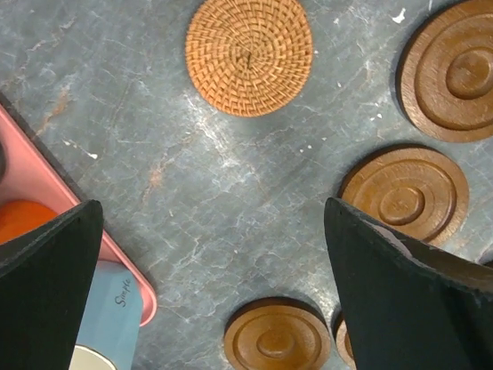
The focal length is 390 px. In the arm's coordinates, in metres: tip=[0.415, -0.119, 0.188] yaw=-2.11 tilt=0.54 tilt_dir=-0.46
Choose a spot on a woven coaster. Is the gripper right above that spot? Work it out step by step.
Woven coaster: at (248, 48)
Where the gripper would land: (223, 110)
Offset right in the picture ≈ 0.019 m
Offset up in the picture ≈ 0.048 m
Picture right, in the arm's axes = (cos(yaw), sin(yaw)) = (cos(-2.11), sin(-2.11)) = (-0.513, -0.858)
Picture up, in the arm's axes = (-sin(yaw), cos(yaw)) = (0.858, -0.513)
Move = offset right × picture right + offset up × picture up = 0.019 × (-0.513, -0.858) + 0.048 × (0.858, -0.513) = (0.031, -0.041) m
New position = tip + move = (0.415, -0.119) + (0.031, -0.041) = (0.446, -0.160) m
Length of the move = √(0.031² + (-0.041)²) = 0.051 m
Lined up (within 0.02 m)? 0.051 ≥ 0.02, so no
